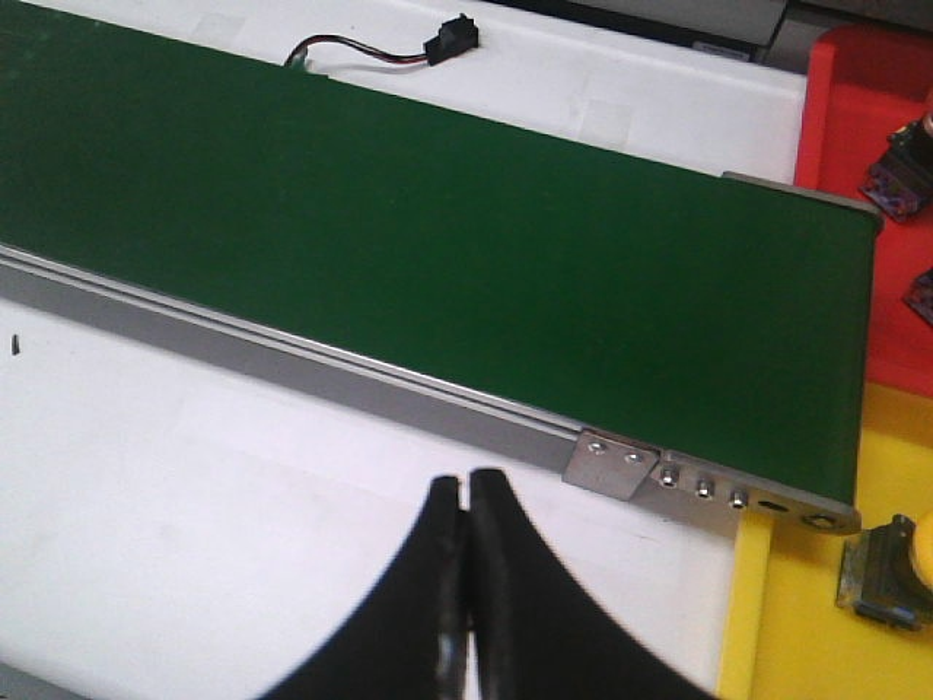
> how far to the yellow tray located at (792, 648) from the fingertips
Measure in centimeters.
27.3 centimeters
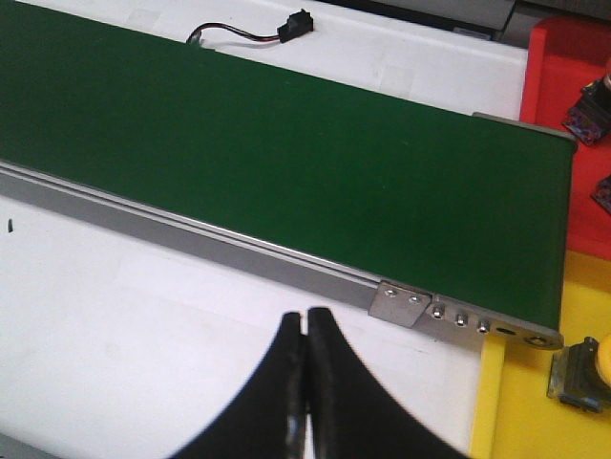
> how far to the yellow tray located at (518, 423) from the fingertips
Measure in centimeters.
27.3 centimeters
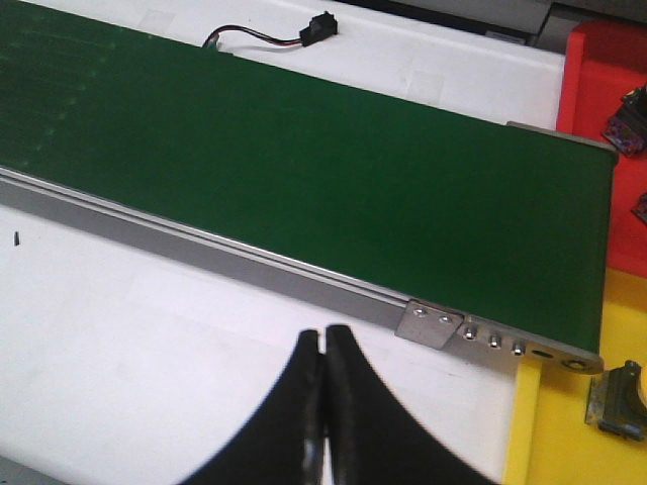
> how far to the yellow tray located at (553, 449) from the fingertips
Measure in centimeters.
27.5 centimeters
